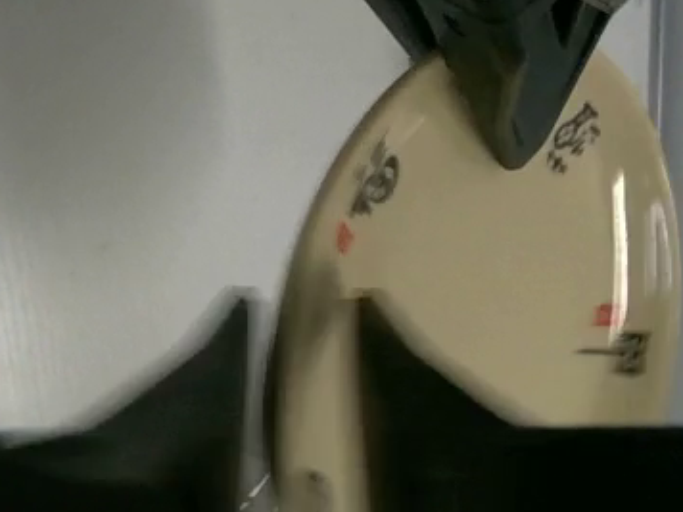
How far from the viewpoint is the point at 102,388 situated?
0.38 m

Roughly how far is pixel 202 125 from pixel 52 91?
7.8cm

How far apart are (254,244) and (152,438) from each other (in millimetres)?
339

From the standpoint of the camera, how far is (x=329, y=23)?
41.2 cm

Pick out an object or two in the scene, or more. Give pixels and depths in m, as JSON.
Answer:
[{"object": "plate", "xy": [513, 277], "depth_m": 0.201}]

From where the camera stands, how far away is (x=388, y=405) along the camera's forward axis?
0.304 feet

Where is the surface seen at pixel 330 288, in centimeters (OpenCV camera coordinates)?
(-0.2, 0.6, 14.5)

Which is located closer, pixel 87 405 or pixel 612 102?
pixel 612 102

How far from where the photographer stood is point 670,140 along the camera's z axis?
0.70 metres

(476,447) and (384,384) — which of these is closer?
(476,447)

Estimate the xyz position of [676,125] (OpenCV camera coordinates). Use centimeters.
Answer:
(30.6, -12.0, 69.2)

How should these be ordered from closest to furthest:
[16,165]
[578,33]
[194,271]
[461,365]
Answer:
[578,33]
[461,365]
[16,165]
[194,271]

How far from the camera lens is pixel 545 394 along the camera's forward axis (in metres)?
0.22

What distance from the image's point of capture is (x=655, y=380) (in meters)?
0.23

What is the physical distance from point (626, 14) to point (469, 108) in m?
0.50

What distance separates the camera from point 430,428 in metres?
0.08

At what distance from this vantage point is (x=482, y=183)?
18.1cm

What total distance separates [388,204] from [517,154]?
0.125ft
